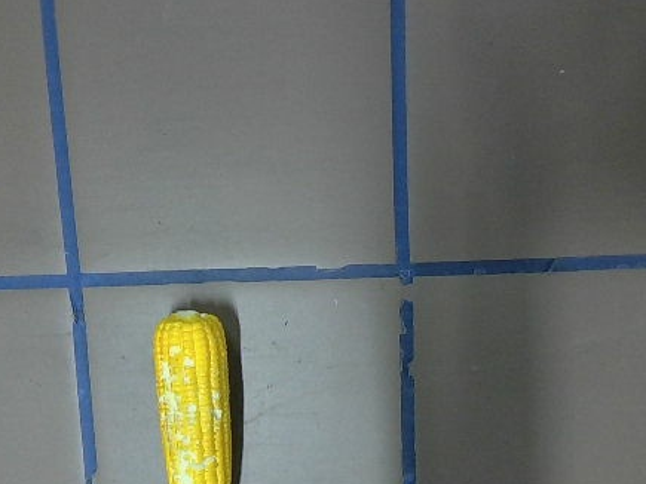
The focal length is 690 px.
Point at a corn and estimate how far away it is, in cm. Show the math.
Location: (190, 367)
Opposite edges: (163, 438), (231, 433)
Apparent span = √((231 - 163)² + (438 - 433)²) = 68 px
Actual span ≈ 4.6 cm
Distance = focal length · actual span / apparent span = 690 · 4.6 / 68 = 46.7 cm
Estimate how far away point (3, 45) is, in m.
0.470
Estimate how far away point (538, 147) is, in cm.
46.7
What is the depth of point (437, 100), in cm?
46.4
